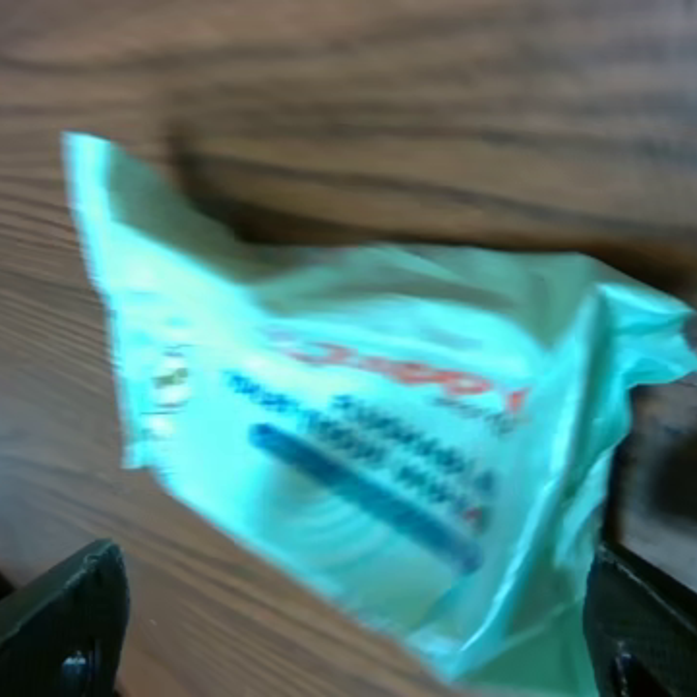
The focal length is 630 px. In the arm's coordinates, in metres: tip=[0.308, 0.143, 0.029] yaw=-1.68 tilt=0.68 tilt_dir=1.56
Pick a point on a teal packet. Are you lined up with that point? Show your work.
Teal packet: pixel (372, 390)
Going straight down, the gripper lands at: (395, 533)
Gap right in the image ≈ -0.010 m
Gap up in the image ≈ 0.020 m
Image right, in the arm's axes = (cos(yaw), sin(yaw)) = (cos(-1.68), sin(-1.68)) = (-0.109, -0.994)
Image up, in the arm's axes = (-sin(yaw), cos(yaw)) = (0.994, -0.109)
Move = gap right × image right + gap up × image up = -0.010 × (-0.109, -0.994) + 0.020 × (0.994, -0.109) = (0.021, 0.008) m
Target = tip + move = (0.308, 0.143) + (0.021, 0.008) = (0.329, 0.151) m
Distance to move = √(0.021² + 0.008²) = 0.022 m
Lined up (within 0.02 m)? 0.022 ≥ 0.02, so no
